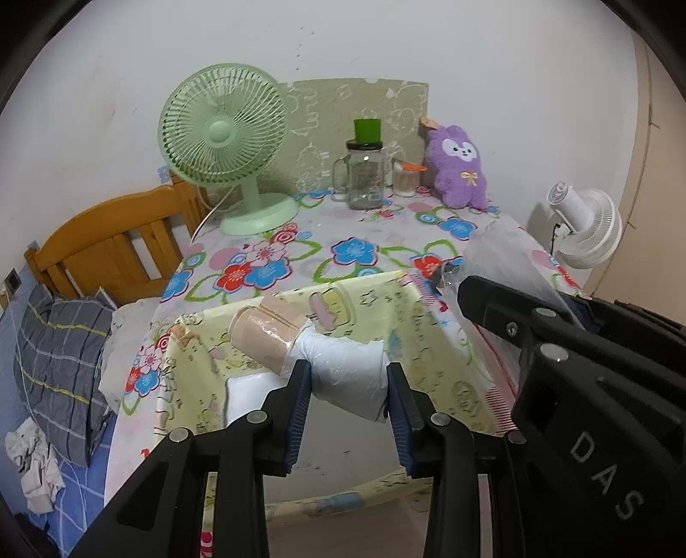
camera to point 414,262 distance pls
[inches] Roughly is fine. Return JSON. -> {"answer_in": 15}
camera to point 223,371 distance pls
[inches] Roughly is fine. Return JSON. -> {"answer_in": 9}
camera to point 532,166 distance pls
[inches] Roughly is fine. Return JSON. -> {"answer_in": 24}
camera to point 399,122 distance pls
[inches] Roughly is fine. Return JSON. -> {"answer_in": 20}
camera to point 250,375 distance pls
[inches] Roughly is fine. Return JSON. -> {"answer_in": 10}
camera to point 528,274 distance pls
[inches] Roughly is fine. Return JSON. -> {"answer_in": 3}
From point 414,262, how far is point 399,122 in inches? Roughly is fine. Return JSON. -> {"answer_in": 15}
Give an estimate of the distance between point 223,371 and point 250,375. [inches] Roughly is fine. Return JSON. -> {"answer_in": 1}
